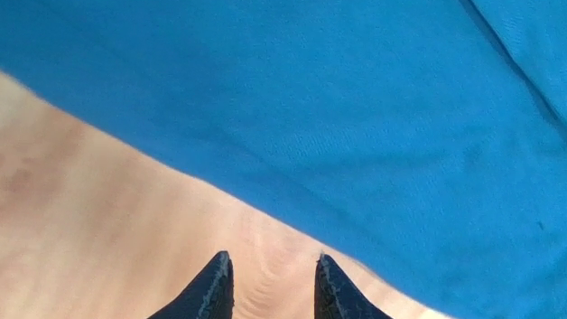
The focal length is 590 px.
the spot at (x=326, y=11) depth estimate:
202 mm
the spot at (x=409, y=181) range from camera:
232 mm
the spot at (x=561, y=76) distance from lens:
231 mm
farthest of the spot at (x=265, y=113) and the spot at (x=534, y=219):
the spot at (x=534, y=219)
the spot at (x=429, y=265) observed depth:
247 mm
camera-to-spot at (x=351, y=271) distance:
243 mm
